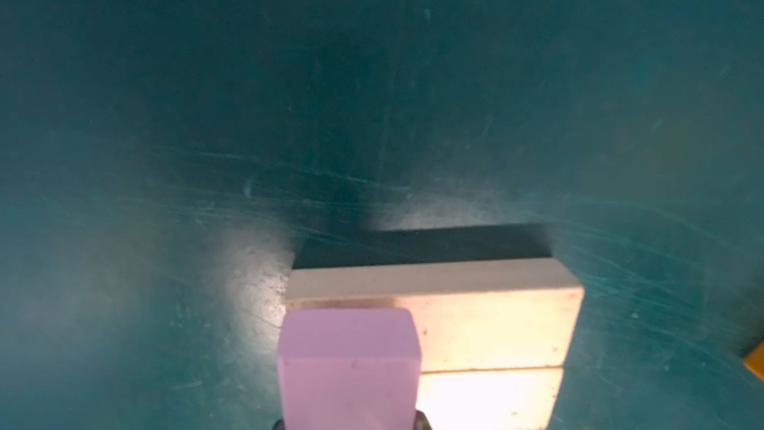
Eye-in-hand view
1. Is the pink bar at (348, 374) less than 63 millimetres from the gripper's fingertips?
Yep.
